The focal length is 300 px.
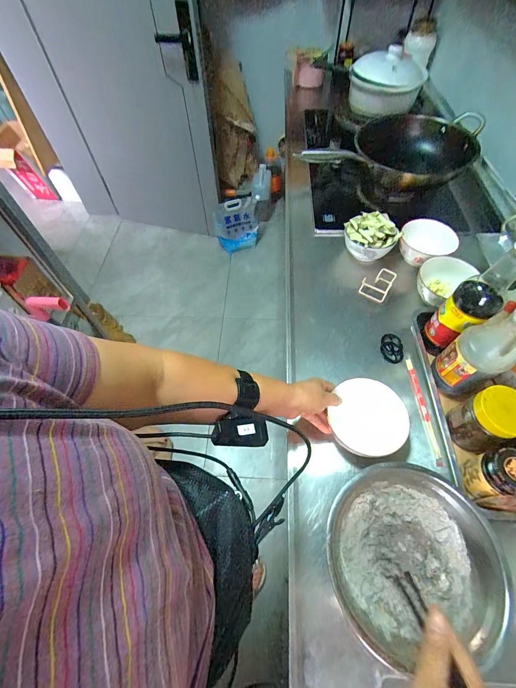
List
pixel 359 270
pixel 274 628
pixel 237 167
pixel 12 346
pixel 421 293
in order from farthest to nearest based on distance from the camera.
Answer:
pixel 237 167 > pixel 274 628 > pixel 359 270 > pixel 421 293 > pixel 12 346

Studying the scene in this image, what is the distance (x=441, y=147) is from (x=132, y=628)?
1.174 meters

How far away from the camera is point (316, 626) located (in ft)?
1.408

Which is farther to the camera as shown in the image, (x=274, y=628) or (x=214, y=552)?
(x=274, y=628)

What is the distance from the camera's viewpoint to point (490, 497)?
456 mm

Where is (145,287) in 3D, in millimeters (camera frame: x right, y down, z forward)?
(-772, -383, 2065)

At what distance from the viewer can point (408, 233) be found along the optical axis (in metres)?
0.780

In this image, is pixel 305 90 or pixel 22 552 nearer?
pixel 22 552

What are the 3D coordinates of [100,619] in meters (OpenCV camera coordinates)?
(-0.083, 0.146, 0.160)

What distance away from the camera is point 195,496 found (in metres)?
0.358

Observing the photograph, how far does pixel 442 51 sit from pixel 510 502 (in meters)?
1.673

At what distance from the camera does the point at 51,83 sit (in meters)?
1.943

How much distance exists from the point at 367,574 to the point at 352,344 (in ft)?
1.354

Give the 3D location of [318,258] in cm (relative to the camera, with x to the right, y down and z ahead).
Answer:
(17.3, -24.5, 86.7)

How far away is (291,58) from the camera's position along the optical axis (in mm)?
1365

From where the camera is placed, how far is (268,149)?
1.977 m

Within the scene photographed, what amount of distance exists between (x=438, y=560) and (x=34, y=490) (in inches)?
21.52

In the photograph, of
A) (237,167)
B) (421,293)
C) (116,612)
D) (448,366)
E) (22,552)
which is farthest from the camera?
(237,167)

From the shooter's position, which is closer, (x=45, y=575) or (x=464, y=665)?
(x=45, y=575)

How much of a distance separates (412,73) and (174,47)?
0.924 meters

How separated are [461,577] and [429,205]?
0.880 metres

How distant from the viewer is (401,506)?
0.486 m

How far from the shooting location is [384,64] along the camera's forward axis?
3.259 feet
